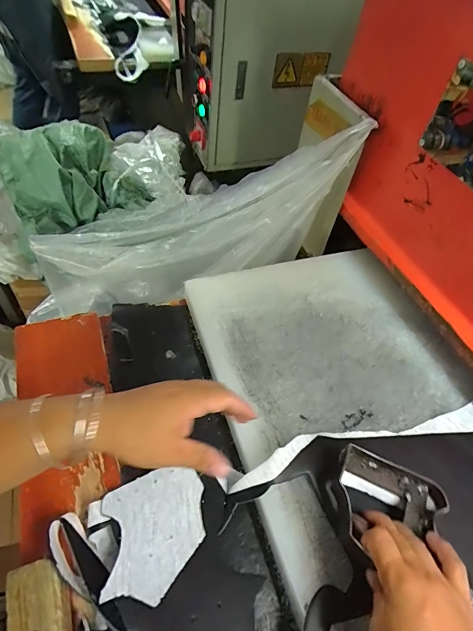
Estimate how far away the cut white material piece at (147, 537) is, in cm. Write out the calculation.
Edges: (152, 471), (152, 607)
Physical span ≈ 14.0 cm
Apparent span = 607 - 471 = 136 px
Focal length ≈ 370 px
Depth = focal length × physical span / apparent span = 370 × 14.0 / 136 = 38.1 cm
